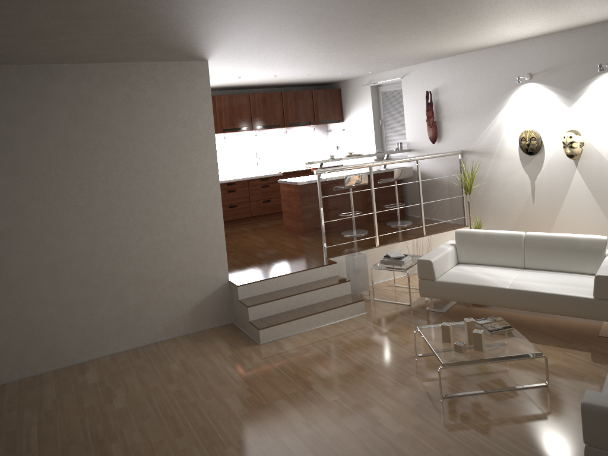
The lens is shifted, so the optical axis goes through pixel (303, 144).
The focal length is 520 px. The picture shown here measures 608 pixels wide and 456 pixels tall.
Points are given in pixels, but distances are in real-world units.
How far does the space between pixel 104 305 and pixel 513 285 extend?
3.85 m

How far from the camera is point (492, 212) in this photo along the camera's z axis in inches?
268

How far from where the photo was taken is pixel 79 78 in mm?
4909

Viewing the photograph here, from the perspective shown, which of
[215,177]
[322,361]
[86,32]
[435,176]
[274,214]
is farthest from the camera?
[274,214]

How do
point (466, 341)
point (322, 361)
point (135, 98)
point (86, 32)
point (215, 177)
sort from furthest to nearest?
point (215, 177) → point (135, 98) → point (322, 361) → point (466, 341) → point (86, 32)

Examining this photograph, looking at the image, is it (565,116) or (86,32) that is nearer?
(86,32)

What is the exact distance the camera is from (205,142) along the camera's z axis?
5469mm

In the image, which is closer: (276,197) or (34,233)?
(34,233)

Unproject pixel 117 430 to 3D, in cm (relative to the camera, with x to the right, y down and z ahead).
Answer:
(-132, 202, 367)

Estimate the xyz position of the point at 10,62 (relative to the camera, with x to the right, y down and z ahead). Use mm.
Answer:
(-2534, -714, 4488)

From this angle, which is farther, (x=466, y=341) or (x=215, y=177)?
(x=215, y=177)

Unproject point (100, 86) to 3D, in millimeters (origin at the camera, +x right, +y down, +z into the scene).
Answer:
(-1958, -561, 4991)

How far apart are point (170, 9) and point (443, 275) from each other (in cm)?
374

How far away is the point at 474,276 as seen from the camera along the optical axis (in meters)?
5.10

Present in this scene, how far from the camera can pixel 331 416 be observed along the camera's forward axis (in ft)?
11.8

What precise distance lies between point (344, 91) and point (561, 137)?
448 centimetres

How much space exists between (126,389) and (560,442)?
10.6 ft

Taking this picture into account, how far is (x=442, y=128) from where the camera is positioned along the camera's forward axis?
7479mm

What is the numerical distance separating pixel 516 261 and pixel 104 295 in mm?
4084

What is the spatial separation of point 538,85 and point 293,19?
3.56 meters

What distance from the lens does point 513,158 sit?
6417 mm

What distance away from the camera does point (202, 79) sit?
5.46 metres

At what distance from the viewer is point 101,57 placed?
4.66 m
